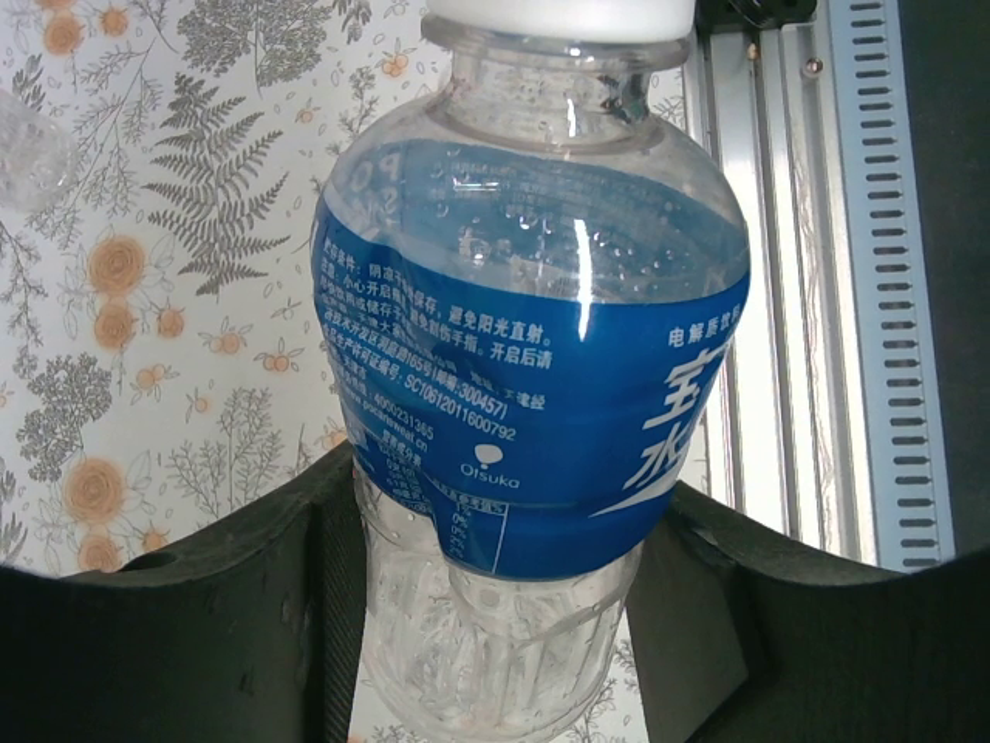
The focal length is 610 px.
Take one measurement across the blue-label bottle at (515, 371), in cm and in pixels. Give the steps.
Actual span ≈ 5.3 cm
Edges: (333, 371), (716, 371)
Span in pixels = 716 - 333 = 383 px
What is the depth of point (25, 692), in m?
0.045
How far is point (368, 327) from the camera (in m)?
0.076
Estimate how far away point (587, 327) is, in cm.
6.5
